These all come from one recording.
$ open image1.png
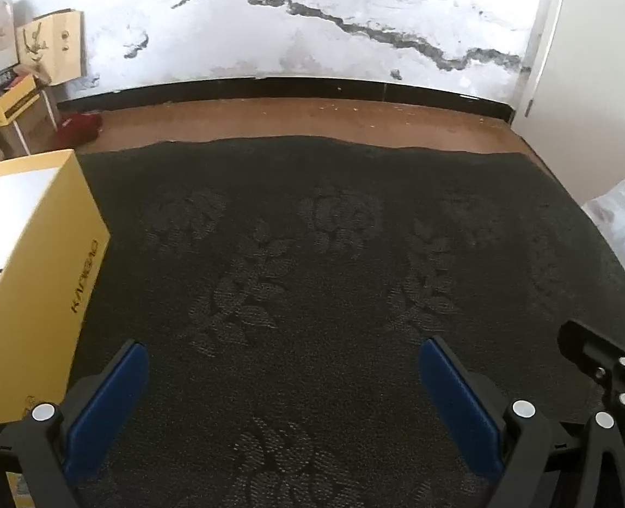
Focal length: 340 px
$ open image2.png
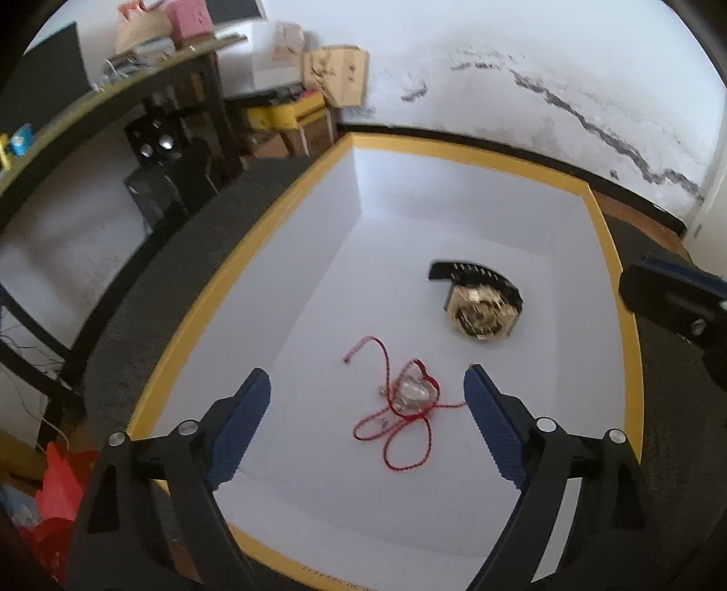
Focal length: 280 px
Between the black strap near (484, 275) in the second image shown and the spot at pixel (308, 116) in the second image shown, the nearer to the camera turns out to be the black strap near (484, 275) in the second image shown.
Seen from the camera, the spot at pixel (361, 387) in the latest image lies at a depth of 8 inches.
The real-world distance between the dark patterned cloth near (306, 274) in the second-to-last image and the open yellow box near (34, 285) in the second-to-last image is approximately 9 inches.
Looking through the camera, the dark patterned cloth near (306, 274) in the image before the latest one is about 12 inches away.
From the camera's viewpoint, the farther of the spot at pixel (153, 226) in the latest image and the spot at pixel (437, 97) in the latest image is the spot at pixel (437, 97) in the latest image.
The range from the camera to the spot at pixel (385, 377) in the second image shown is 8 inches.
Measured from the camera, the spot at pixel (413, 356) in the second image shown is 9 inches away.
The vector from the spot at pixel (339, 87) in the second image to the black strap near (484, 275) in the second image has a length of 54 inches.
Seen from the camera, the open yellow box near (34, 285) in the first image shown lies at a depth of 7 inches.
